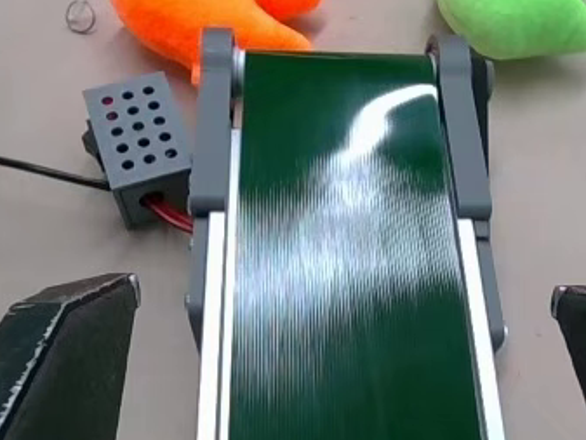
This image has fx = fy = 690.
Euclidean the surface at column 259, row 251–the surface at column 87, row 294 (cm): 15.6
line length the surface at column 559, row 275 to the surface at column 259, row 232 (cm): 14.9
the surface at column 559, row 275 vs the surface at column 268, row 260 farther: surface at column 559, row 275
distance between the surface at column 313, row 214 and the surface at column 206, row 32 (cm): 9.3
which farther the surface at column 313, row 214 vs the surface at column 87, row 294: surface at column 313, row 214
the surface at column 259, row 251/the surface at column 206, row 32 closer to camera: surface at column 259, row 251
